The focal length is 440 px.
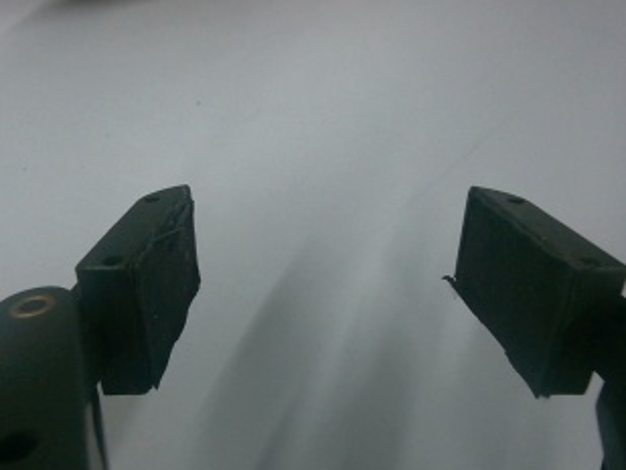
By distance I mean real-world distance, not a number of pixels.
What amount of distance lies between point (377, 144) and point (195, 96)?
0.236 feet

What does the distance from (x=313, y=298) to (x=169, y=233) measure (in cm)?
5.7

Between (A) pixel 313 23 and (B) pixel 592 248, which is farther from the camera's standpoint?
(A) pixel 313 23

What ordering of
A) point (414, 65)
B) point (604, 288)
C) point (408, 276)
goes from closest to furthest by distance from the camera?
point (604, 288)
point (408, 276)
point (414, 65)

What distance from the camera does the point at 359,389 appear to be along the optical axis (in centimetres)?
11.7

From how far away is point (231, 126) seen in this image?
0.526ft

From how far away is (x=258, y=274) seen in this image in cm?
13.2

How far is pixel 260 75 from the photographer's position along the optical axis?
0.569 ft

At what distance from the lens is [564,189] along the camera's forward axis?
15.0 centimetres

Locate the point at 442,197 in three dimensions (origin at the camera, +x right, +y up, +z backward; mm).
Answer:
(43, 12, -147)

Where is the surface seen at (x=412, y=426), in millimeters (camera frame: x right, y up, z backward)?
(25, -49, -113)

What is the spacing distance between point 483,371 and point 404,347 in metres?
0.022

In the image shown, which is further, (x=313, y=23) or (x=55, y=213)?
(x=313, y=23)

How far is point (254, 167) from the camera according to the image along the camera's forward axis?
0.152 m

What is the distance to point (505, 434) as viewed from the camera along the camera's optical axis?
11.2 cm

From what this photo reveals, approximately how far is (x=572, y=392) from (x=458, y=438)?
0.042 m

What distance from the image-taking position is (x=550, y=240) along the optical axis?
7.8 centimetres

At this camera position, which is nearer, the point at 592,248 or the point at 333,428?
the point at 592,248

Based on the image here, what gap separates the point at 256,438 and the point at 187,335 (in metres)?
0.034

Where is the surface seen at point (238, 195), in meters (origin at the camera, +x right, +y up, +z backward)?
(-0.025, 0.013, -0.146)

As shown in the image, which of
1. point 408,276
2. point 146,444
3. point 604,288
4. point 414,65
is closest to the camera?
point 604,288

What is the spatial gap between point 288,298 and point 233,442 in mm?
41

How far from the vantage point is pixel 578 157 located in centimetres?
15.7
